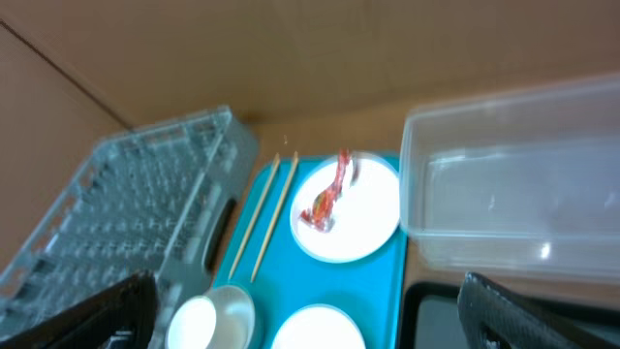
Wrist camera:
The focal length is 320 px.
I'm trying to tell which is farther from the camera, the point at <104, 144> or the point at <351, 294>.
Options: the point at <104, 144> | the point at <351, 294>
the point at <104, 144>
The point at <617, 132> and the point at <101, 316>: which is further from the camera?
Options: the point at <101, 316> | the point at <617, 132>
the point at <617, 132>
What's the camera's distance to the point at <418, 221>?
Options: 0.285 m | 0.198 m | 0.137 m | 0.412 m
0.412 m
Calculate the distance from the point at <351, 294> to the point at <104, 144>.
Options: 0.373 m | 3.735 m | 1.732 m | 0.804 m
0.804 m
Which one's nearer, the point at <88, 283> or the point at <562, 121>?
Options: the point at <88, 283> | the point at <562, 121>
the point at <562, 121>
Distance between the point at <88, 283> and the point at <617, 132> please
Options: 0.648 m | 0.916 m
0.916 m
